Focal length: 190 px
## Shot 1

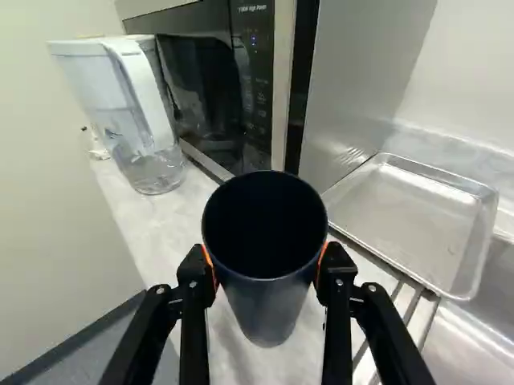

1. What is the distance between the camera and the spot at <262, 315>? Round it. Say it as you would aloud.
Thirteen centimetres.
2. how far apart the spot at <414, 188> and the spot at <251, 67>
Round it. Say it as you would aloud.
Forty-four centimetres.
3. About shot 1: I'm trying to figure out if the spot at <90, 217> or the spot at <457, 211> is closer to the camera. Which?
The spot at <457, 211>.
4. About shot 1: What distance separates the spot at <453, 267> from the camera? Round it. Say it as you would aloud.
Twenty-seven centimetres.
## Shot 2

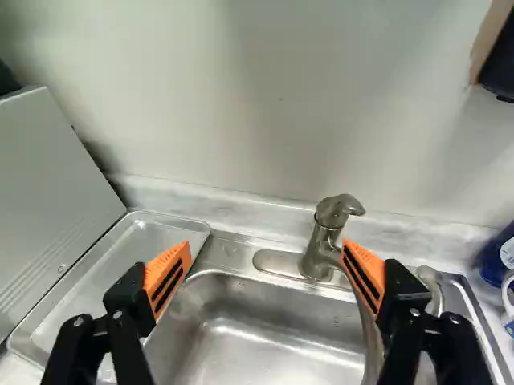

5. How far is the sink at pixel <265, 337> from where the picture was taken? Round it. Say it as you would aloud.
Forty-eight centimetres.
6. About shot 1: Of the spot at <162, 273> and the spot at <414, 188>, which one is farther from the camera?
The spot at <414, 188>.
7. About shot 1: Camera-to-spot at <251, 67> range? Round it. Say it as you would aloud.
Twenty centimetres.
